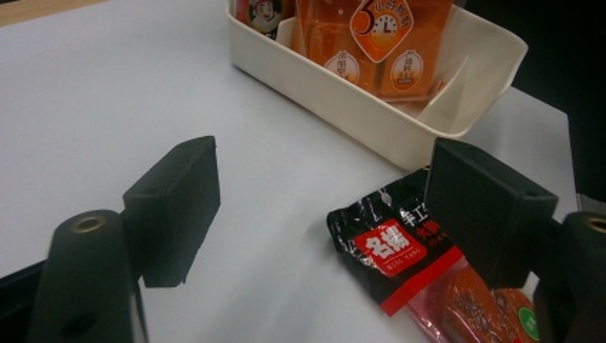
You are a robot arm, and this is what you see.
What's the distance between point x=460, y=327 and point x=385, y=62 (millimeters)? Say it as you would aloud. two hundred nine millimetres
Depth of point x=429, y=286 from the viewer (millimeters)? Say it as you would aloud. one hundred eighty-one millimetres
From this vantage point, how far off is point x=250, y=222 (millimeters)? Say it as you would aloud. one hundred ninety-eight millimetres
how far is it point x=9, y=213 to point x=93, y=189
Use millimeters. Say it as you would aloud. forty millimetres
